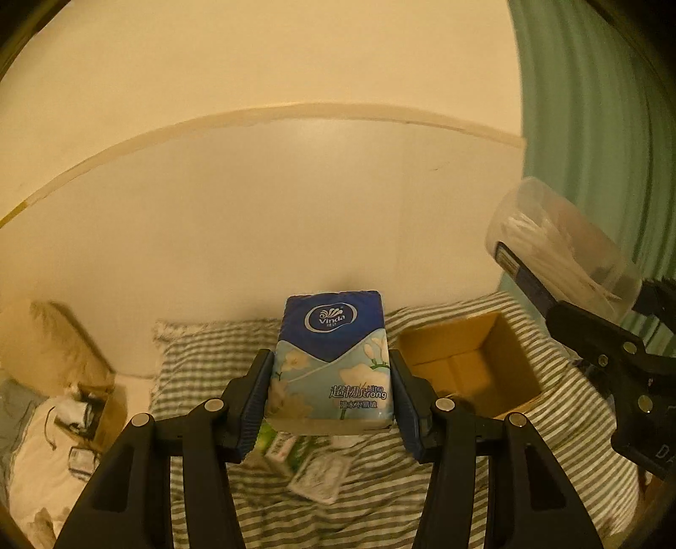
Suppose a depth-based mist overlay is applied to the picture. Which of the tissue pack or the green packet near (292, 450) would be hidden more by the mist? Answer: the green packet
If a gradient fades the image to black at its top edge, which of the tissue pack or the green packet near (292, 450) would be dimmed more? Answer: the tissue pack
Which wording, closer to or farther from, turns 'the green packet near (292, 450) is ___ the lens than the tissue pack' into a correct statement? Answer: farther from
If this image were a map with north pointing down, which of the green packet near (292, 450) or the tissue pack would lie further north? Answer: the green packet
